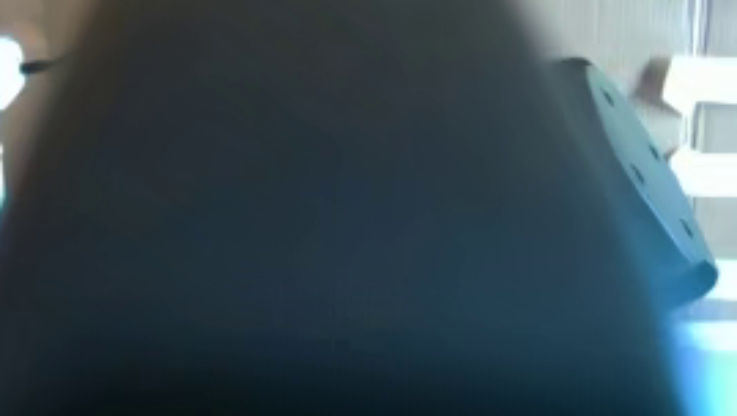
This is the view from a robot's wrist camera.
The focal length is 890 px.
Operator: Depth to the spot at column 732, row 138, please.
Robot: 1.133 m
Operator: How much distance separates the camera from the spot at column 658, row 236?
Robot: 0.226 m
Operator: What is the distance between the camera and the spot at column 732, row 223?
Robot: 1.173 m
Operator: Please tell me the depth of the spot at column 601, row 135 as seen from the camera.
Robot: 0.224 m
